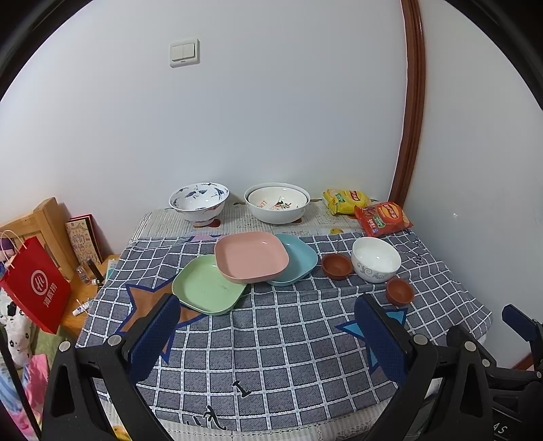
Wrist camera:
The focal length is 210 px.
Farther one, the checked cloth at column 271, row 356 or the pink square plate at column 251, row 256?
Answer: The pink square plate
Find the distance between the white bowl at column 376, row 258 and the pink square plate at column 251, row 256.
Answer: 298mm
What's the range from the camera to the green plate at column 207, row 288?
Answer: 407mm
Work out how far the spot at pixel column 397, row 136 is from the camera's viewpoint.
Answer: 645mm
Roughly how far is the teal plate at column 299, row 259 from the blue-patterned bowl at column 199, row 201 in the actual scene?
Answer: 378mm
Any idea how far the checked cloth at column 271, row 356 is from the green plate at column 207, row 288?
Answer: 190mm
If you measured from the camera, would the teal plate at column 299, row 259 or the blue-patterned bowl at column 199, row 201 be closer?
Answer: The teal plate
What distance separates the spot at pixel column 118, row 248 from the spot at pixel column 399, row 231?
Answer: 1090mm
